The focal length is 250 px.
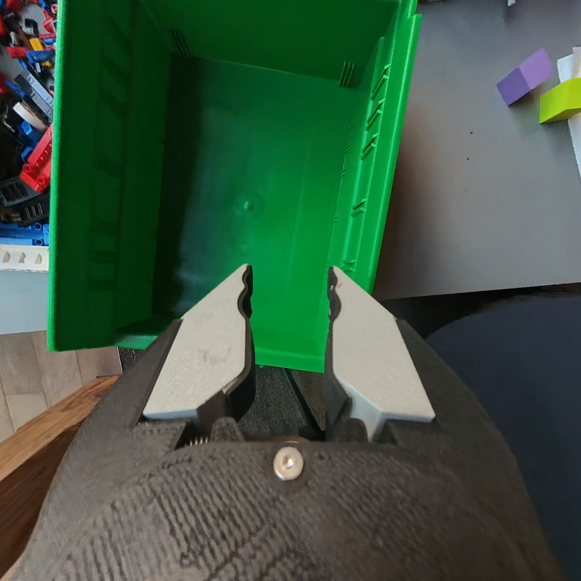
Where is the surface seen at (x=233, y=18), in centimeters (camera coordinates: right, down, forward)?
(-4.5, -21.9, 20.0)

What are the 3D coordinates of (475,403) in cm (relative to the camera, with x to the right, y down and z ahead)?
(4.9, 3.0, 6.5)

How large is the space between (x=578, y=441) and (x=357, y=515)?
19.2cm

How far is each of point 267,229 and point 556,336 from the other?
0.880 feet

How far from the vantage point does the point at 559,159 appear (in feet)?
0.85

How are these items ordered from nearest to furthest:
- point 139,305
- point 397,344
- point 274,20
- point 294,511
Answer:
point 294,511 < point 397,344 < point 274,20 < point 139,305

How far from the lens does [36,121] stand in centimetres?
23.8

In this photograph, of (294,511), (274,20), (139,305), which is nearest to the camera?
(294,511)

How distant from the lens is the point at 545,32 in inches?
9.61

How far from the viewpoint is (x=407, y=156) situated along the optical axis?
0.849 feet

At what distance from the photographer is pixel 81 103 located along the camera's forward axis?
0.17 m

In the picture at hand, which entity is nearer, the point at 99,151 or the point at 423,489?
the point at 423,489

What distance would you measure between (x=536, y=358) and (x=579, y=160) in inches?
9.07

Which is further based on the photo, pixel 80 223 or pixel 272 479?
pixel 80 223

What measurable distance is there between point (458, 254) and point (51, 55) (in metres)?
0.45

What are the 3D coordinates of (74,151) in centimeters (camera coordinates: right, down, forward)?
(-14.3, -9.2, 16.5)

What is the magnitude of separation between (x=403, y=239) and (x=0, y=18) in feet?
1.43

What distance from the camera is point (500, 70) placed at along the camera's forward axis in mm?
249

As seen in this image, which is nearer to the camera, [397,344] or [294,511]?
[294,511]

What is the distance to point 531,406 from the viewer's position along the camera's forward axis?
6.82 inches

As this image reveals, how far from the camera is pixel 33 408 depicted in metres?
1.02

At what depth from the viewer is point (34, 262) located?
0.852 feet
